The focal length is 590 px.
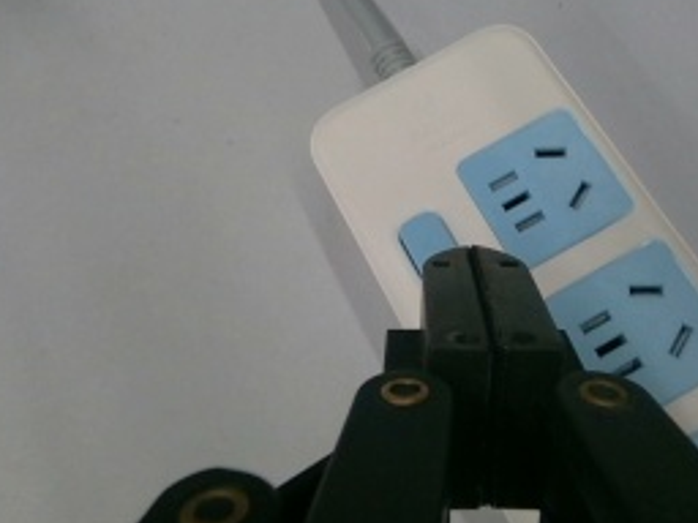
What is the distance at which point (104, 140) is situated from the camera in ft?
0.708

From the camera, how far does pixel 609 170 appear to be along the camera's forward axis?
14.3cm

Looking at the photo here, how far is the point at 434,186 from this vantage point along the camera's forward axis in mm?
153

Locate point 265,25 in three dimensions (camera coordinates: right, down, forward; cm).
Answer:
(-2.9, -8.5, 21.5)

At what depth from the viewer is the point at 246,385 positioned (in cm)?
18.0

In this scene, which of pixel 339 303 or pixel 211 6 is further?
pixel 211 6

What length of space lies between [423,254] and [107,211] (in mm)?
117

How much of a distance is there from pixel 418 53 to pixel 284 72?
0.153ft

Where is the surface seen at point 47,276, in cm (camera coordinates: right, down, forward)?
(-9.8, 0.5, 20.6)

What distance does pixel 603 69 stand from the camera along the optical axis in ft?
0.595

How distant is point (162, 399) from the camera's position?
18.5 centimetres

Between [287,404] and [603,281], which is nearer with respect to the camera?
[603,281]

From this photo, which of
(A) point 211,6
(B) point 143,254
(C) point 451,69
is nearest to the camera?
(C) point 451,69

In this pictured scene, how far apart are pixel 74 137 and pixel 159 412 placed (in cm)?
10.4

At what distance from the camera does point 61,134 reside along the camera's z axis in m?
0.221

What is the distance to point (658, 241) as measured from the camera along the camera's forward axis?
136 millimetres

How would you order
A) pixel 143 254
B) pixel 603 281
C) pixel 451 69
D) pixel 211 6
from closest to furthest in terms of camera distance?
pixel 603 281
pixel 451 69
pixel 143 254
pixel 211 6

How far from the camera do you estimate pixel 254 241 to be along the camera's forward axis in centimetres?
19.2

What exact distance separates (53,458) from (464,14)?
193mm

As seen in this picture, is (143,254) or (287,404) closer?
(287,404)

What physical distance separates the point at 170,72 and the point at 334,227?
0.088m

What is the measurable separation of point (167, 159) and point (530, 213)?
12.6 centimetres

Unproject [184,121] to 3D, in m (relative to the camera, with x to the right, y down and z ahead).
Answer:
(-0.056, -0.049, 0.211)
